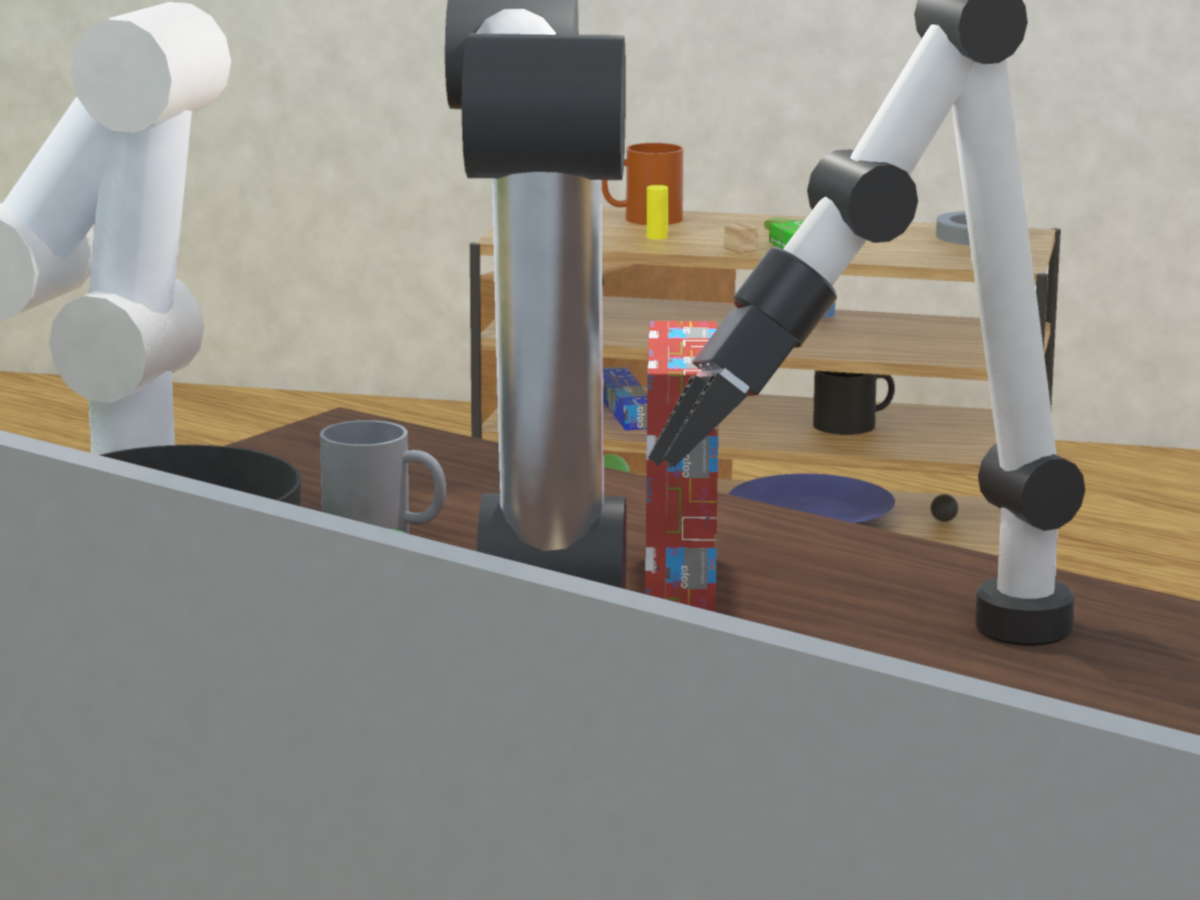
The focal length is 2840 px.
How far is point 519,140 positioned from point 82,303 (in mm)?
641

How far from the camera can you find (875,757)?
137.3 cm

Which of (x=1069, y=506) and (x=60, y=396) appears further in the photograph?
(x=60, y=396)

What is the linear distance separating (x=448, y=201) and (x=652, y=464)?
10.733 ft

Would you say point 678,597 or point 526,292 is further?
point 678,597

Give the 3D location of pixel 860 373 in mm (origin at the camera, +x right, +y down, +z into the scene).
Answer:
(364, -107, 3971)

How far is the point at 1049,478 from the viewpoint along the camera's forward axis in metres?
2.187

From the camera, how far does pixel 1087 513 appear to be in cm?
490.6

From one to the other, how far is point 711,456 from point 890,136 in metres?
0.305

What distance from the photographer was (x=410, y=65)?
538.1cm

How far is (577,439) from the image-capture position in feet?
6.671

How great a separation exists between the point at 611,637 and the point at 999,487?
0.816 meters

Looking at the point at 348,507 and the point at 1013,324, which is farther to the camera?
the point at 348,507

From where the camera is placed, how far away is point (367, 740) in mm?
1579

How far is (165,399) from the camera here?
2.463 meters

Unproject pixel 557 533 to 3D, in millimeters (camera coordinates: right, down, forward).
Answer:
(-31, 61, 2065)

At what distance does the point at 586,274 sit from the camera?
1976 mm
